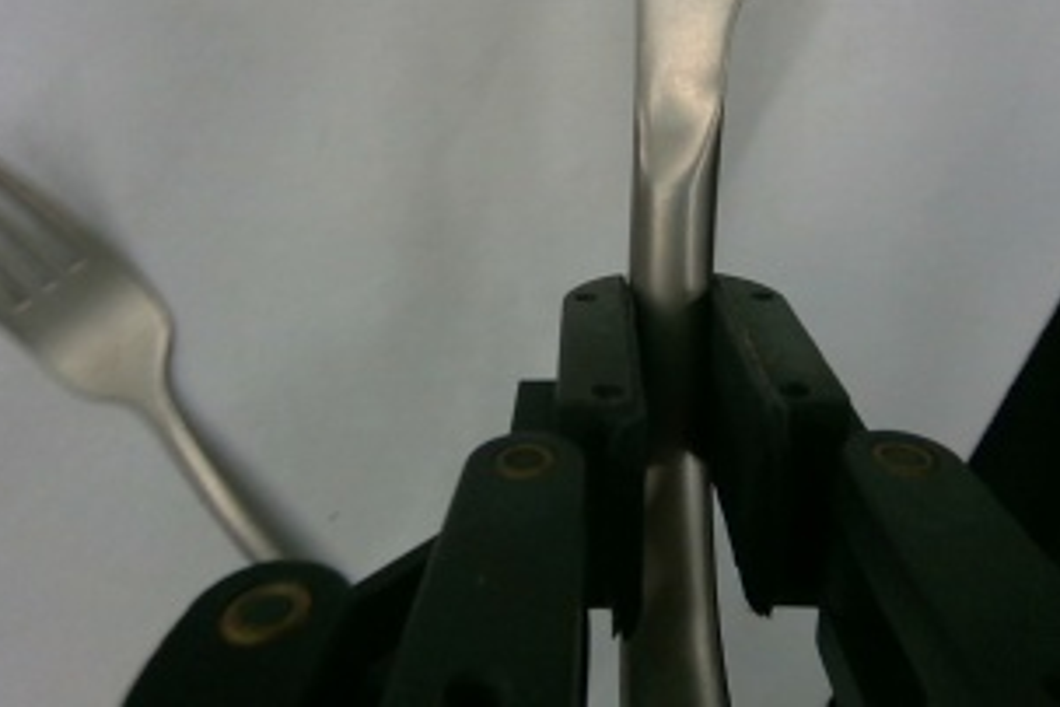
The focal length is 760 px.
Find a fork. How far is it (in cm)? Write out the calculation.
Position in the image: (71, 323)
Edge pixels: (38, 359), (124, 258)
Size in the image = √((124 − 38)² + (359 − 258)²) = 133 px
Physical size ≈ 2.4 cm
Distance = focal length × physical size / size in the image = 760 × 2.4 / 133 = 13.7 cm
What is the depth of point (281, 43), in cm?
14.4
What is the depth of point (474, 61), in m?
0.147
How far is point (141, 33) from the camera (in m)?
0.141
